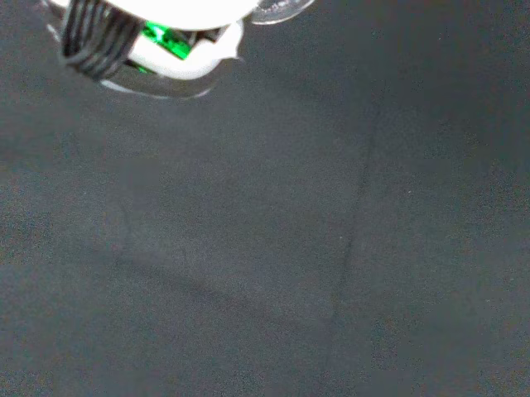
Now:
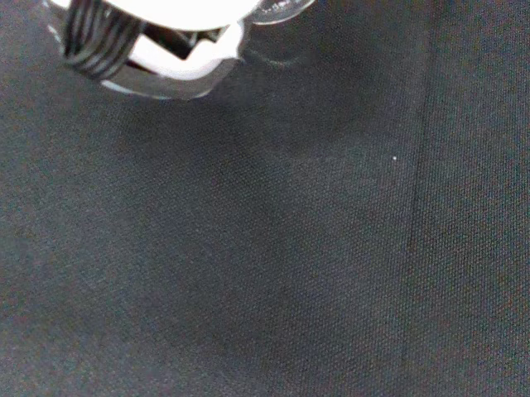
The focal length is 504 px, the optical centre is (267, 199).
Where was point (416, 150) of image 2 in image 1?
[354, 232]
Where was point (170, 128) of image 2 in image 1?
[247, 207]
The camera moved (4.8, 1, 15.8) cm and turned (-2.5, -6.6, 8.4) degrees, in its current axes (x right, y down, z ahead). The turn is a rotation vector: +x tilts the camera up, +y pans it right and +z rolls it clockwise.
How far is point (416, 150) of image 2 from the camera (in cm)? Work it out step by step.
Match in image 1: (354, 232)
Lens distortion: small
With the camera's turn undone = (354, 232) rotated by (2.5, 6.6, -8.4) degrees = (417, 193)
Shift in y = 193 - 150 = 43 px
Pixels from centre = 193 - 199 = -6 px
Depth = (focal length * move down - pixels from centre * move ahead) / shift = (504 * 1 - (-6) * 15.8) / 43 = (504 - (-94.8)) / 43 = 598.8 / 43 = 13.9 cm
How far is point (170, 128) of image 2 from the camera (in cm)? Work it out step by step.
Match in image 1: (247, 207)
Lens distortion: small
With the camera's turn undone = (247, 207) rotated by (2.5, 6.6, -8.4) degrees = (305, 184)
Shift in x = 305 - 170 = 135 px
Pixels from centre = 305 - 267 = 38 px
Depth = (focal length * move right - pixels from centre * move ahead) / shift = (504 * 4.8 - 38 * 15.8) / 135 = (2419.2 - 600.4) / 135 = 1818.8 / 135 = 13.5 cm
